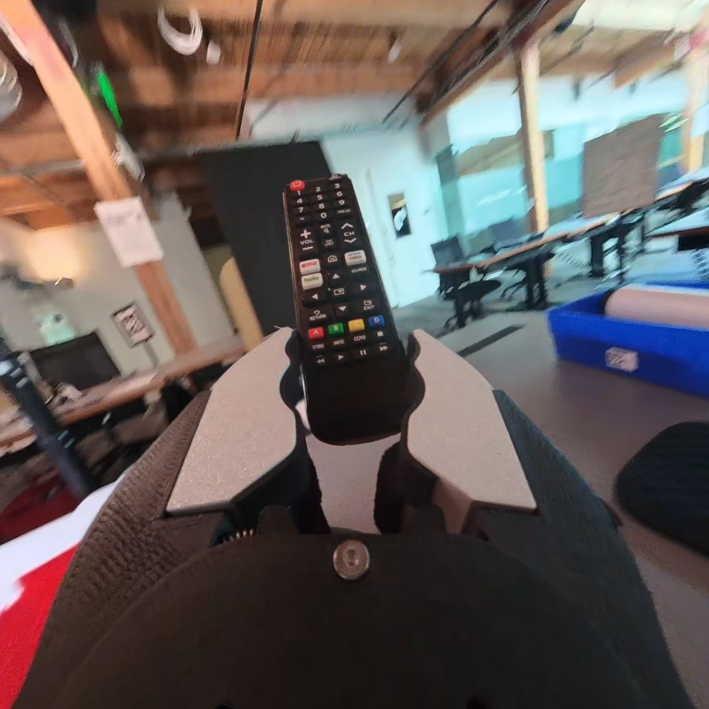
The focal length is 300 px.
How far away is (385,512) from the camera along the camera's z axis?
0.362 meters

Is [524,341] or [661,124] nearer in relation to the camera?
[524,341]

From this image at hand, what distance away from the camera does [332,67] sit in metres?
3.946

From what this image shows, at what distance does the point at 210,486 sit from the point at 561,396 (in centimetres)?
57.5

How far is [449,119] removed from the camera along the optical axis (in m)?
4.902

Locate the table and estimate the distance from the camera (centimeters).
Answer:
[575, 422], 43.1 centimeters

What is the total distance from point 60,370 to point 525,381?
3083 mm

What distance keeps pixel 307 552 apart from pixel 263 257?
643 mm

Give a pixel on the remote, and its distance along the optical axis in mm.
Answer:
[337,291], 143 mm

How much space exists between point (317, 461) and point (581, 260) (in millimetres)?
5263

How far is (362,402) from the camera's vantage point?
0.399ft

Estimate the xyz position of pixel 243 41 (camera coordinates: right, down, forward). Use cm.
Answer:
(-116.2, -329.3, 312.6)

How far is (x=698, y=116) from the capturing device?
426.7cm

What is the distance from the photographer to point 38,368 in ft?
7.201

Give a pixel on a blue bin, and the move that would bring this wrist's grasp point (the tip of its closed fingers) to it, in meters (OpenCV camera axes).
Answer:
(621,345), offset (0.428, -0.005, 0.333)

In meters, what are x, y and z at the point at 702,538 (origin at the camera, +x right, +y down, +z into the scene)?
(0.281, 0.149, 0.241)

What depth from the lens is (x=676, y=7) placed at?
166.35 inches

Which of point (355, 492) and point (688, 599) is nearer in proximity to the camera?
point (688, 599)

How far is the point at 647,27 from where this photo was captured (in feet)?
14.010

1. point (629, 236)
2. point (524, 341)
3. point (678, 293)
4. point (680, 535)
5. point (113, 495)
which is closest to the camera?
point (113, 495)
